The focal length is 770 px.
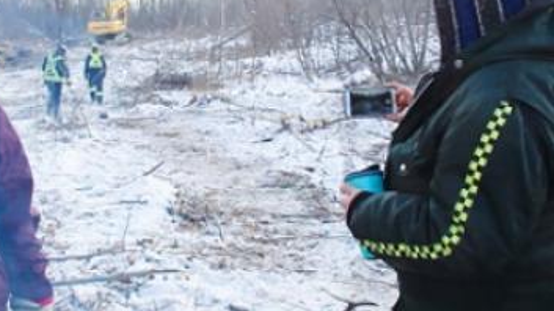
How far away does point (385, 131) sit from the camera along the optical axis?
11195 mm

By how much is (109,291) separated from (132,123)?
373 inches

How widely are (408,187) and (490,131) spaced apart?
0.95 ft

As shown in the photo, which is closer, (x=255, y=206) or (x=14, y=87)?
(x=255, y=206)

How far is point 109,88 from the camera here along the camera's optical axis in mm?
20396

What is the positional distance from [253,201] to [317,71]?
33.2ft

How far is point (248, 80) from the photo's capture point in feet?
57.9

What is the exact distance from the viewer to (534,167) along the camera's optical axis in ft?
5.17

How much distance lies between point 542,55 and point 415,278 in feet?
1.83

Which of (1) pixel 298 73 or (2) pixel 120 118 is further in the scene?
(1) pixel 298 73

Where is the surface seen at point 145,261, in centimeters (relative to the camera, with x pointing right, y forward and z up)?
(-96, 553, -77)

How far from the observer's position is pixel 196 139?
1217 centimetres

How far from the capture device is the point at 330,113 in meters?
13.2

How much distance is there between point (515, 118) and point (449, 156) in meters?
0.15

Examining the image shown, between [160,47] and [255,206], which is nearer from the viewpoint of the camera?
[255,206]

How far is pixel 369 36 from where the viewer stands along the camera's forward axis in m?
13.4

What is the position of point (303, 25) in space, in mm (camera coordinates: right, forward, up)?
(679, 19967, 3353)

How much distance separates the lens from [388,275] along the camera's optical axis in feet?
18.8

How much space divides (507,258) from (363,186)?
42cm

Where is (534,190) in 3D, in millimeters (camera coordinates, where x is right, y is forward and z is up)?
(512, 1584, -70)

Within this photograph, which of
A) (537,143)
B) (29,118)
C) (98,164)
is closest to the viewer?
(537,143)

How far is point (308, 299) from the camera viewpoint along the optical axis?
5.16 meters

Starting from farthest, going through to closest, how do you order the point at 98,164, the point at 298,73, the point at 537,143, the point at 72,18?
the point at 72,18 → the point at 298,73 → the point at 98,164 → the point at 537,143
